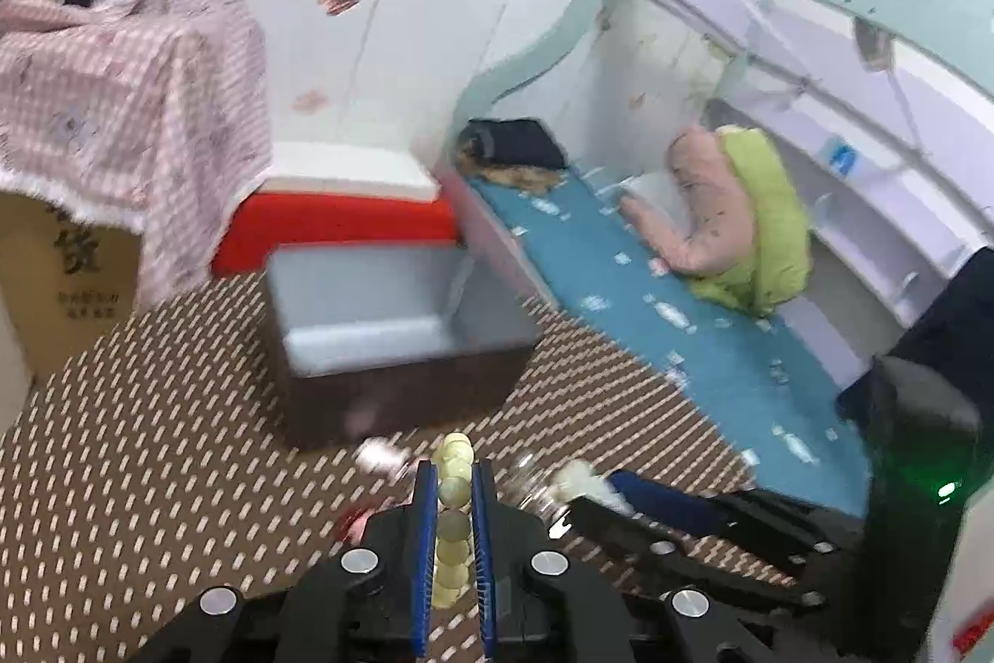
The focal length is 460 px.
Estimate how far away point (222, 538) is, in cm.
18.7
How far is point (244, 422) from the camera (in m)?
0.237
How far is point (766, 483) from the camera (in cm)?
78.0
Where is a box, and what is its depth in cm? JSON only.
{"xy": [383, 339], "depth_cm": 22.0}
